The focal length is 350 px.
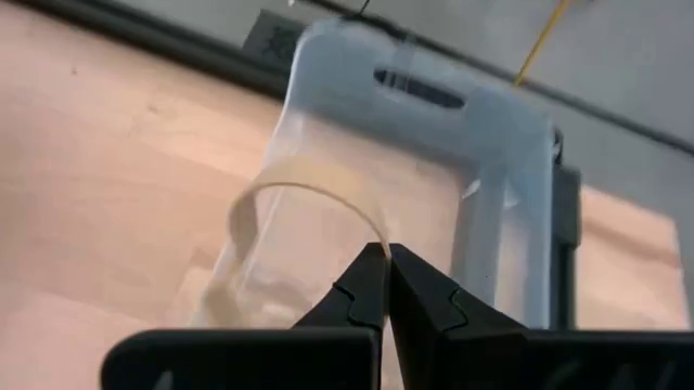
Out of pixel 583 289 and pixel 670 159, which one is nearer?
pixel 583 289

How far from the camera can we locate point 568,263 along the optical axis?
22.8 cm

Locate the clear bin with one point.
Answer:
[435, 141]

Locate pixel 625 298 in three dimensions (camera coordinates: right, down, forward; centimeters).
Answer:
(19.6, 7.2, 24.7)

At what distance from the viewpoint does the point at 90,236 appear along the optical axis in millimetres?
189

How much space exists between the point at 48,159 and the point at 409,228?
0.718ft

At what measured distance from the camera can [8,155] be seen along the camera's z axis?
196 mm

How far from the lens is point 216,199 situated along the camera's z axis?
8.34 inches

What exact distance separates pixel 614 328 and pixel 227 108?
307 mm

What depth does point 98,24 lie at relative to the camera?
0.228 m

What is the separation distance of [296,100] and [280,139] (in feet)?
0.104

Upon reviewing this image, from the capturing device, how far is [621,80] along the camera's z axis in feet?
5.514

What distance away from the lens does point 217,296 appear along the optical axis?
7.50 inches

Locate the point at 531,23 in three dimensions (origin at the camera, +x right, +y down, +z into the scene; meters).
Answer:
(0.887, -0.842, 1.687)

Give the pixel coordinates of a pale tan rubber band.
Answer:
(293, 200)

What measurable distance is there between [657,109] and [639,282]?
6.355ft

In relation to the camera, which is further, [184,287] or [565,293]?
[565,293]

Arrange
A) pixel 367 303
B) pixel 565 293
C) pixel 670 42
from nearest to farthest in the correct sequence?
pixel 367 303, pixel 565 293, pixel 670 42

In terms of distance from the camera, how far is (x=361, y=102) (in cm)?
24.7
